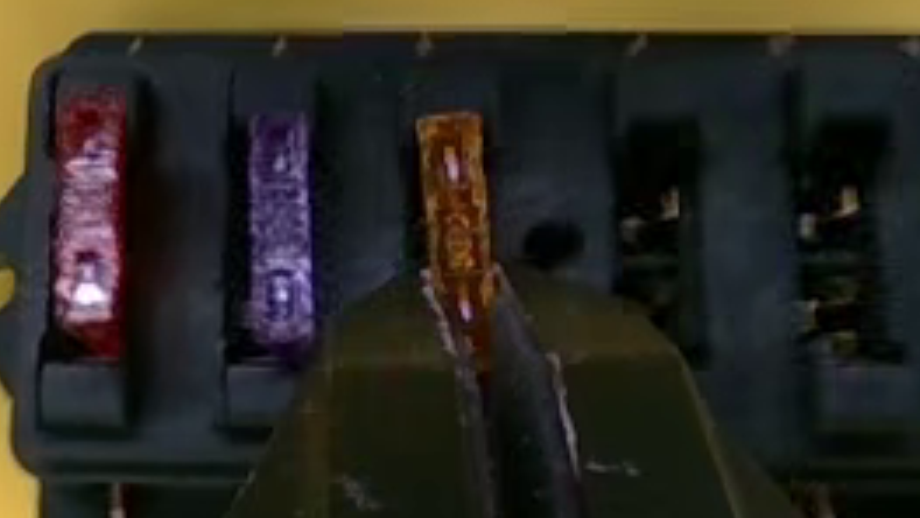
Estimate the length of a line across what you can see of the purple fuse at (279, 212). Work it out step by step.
Physical span ≈ 2.0 cm
Opposite edges: (279, 117), (279, 358)
Apparent span = 358 − 117 = 241 px
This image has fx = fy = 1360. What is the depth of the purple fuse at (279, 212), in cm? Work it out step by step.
Depth = focal length × physical span / apparent span = 1360 × 2.0 / 241 = 11.3 cm
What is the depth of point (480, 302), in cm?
10.1
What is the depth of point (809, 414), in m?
0.107
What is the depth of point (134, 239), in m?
0.113
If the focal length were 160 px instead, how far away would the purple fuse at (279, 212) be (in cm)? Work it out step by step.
Depth = focal length × physical span / apparent span = 160 × 2.0 / 241 = 1.3 cm
